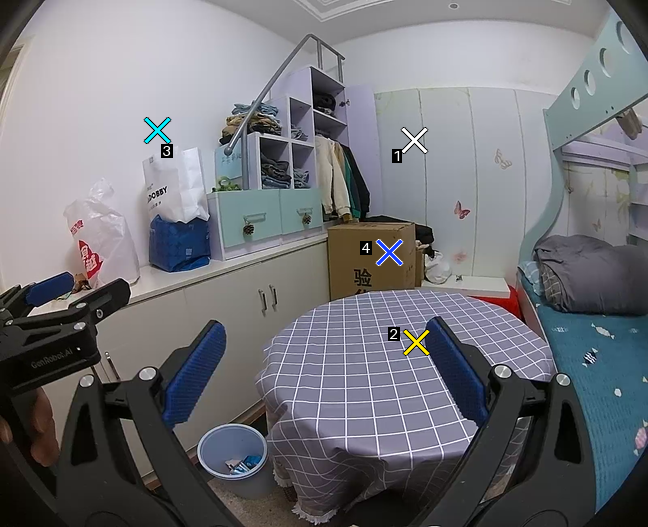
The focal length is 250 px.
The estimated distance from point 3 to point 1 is 1.709m.
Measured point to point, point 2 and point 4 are 0.842m apart.
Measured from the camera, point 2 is 0.456m away.
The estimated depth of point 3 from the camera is 0.957m.
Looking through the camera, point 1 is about 1.682m away.
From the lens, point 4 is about 1.267m away.
